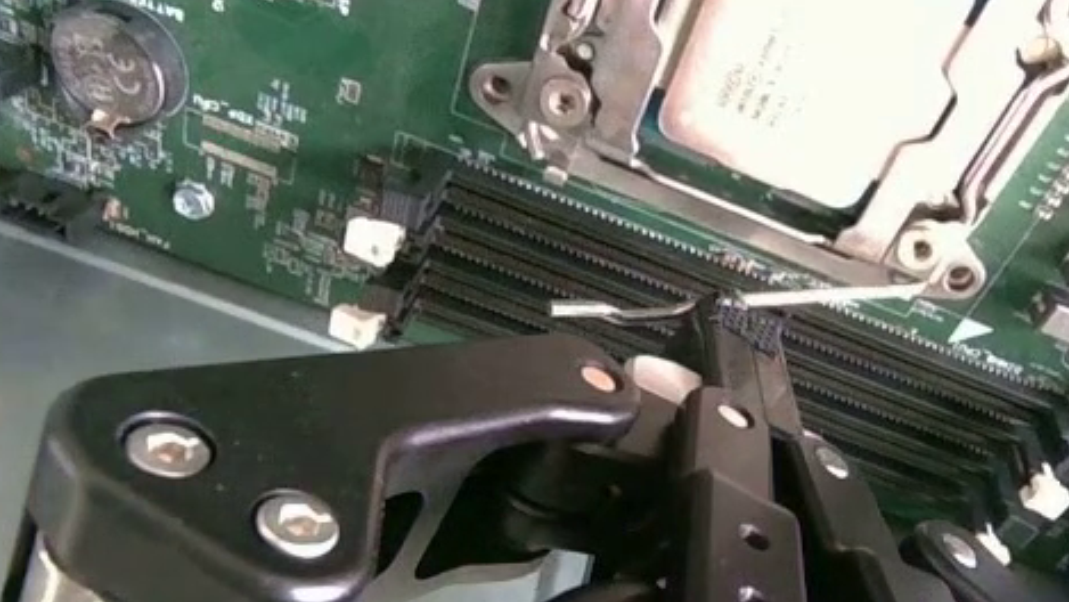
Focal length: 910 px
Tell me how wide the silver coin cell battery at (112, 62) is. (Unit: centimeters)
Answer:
2.3 centimeters or so.
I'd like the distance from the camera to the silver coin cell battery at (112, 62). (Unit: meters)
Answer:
Depth: 0.159 meters.
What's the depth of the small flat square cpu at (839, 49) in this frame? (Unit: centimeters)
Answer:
Its depth is about 14.3 centimeters.
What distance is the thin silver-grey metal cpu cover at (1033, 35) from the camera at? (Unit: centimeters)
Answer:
Around 14.3 centimeters.
